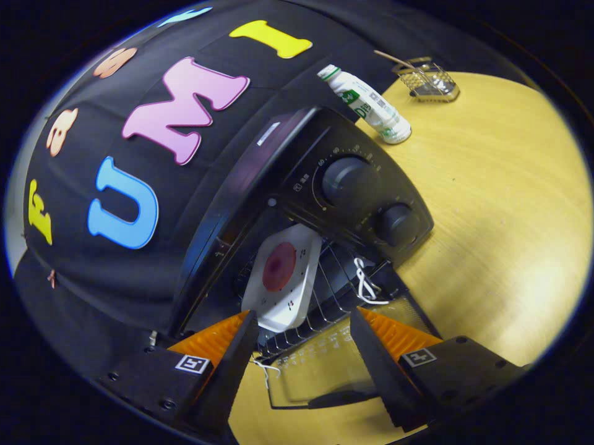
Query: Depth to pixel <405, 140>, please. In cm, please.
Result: Roughly 30 cm.
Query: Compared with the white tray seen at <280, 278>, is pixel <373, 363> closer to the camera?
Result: Yes
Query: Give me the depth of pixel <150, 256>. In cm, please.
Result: 60 cm or so.
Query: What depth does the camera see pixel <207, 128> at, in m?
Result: Approximately 0.52 m.
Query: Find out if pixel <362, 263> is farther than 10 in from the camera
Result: No
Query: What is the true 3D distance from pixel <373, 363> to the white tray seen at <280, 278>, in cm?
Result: That's roughly 17 cm.
